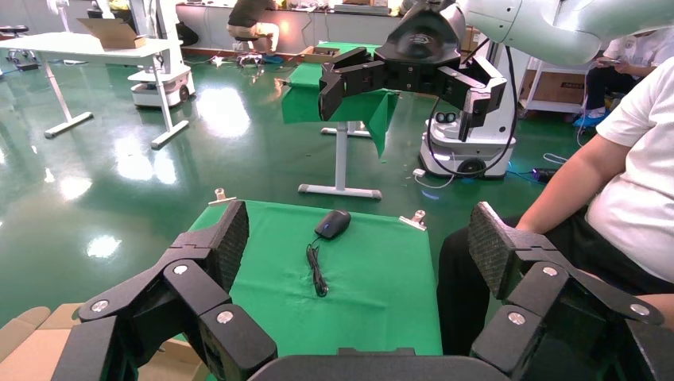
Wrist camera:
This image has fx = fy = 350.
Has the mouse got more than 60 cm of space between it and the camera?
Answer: yes
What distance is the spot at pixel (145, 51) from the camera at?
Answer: Its depth is about 264 cm.
